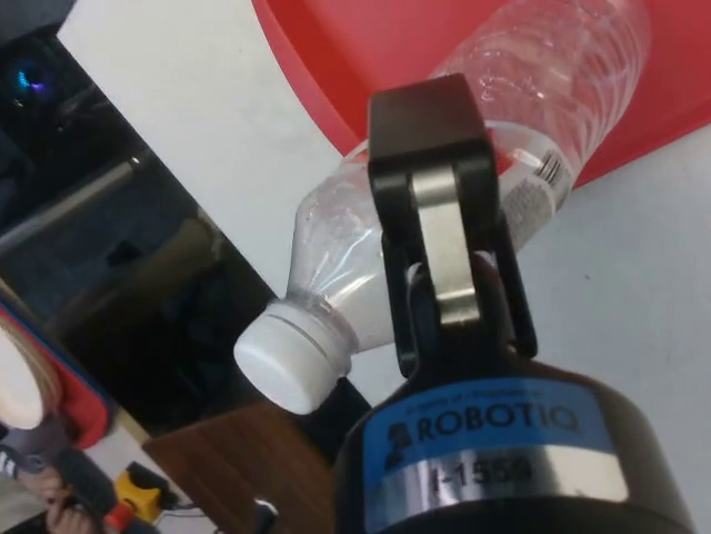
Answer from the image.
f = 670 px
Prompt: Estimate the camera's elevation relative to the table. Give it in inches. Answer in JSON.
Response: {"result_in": 15.2}

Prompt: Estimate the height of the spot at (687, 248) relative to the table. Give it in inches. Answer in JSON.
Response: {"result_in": 0.0}

